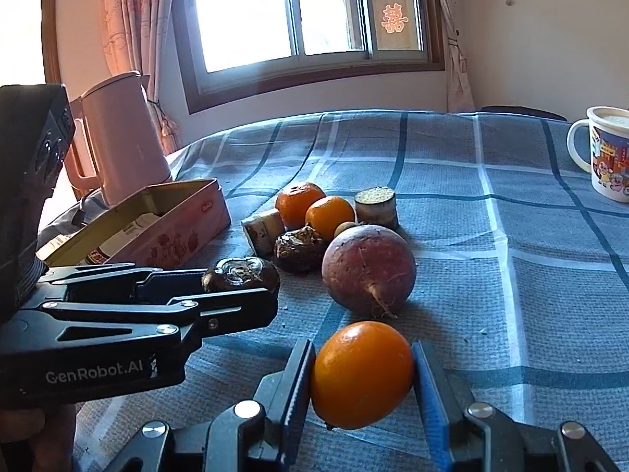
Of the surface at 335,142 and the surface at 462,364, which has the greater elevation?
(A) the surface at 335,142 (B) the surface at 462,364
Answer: A
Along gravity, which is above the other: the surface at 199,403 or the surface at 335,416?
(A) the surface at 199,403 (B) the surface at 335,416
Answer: B
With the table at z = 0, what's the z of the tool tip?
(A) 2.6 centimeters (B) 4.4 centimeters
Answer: A
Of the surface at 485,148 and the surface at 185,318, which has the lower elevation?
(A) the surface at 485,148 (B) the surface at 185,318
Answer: A
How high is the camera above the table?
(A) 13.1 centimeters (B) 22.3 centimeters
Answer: A
